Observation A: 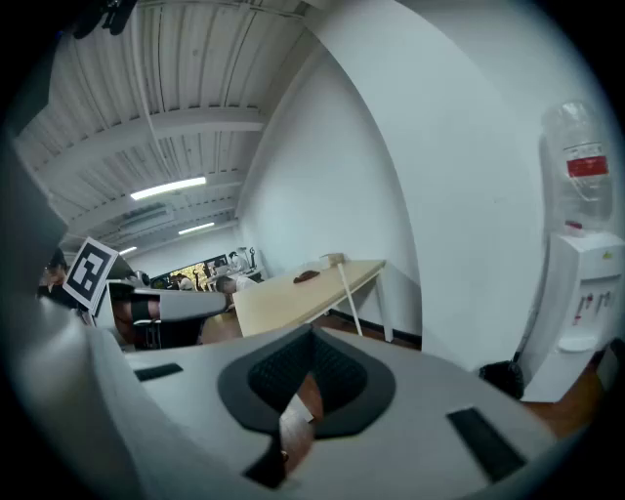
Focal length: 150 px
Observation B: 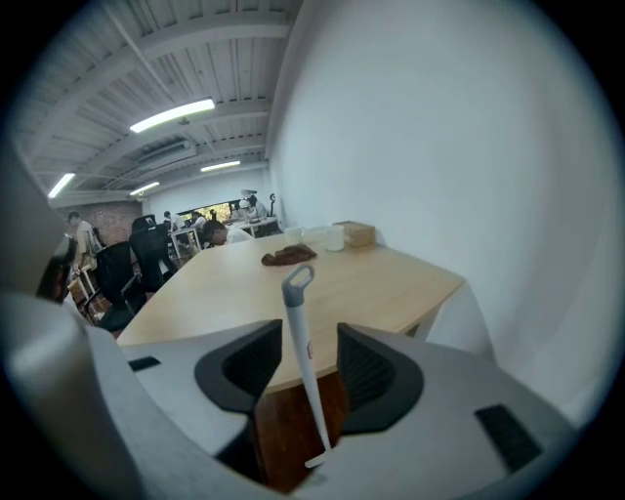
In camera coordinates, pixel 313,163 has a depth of 117.3 centimetres.
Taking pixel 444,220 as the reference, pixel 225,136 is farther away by 263.6 centimetres.
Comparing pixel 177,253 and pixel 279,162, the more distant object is pixel 177,253.
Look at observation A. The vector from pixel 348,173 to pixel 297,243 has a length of 120.7 centimetres.
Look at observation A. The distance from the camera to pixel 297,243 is 203.6 centimetres.
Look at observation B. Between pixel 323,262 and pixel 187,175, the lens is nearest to pixel 323,262.
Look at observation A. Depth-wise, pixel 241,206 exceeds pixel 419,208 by 351.5 centimetres.
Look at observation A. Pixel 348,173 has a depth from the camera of 106.7 centimetres.
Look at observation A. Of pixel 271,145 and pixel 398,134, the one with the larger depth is pixel 271,145.
